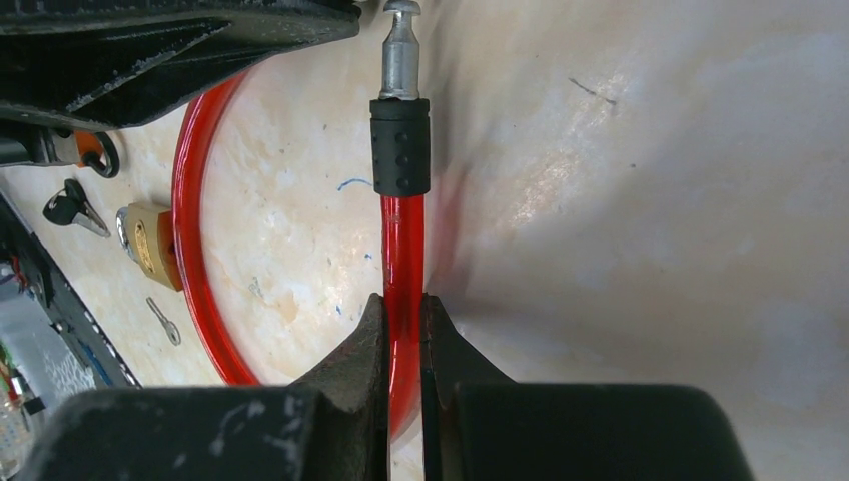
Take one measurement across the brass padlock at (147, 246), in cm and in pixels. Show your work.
Real size ≈ 4.6 cm
Endpoints: (141, 203), (153, 279)
Size in the image = √((153 - 141)² + (279 - 203)²) = 77 px
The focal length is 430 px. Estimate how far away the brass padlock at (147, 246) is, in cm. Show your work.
Depth = focal length × real size / size in the image = 430 × 4.6 / 77 = 25.7 cm
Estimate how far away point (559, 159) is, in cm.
11.1
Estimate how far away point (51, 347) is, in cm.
58.9
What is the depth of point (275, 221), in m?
0.193
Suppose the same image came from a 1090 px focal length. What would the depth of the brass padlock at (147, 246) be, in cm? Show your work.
Depth = focal length × real size / size in the image = 1090 × 4.6 / 77 = 65.1 cm
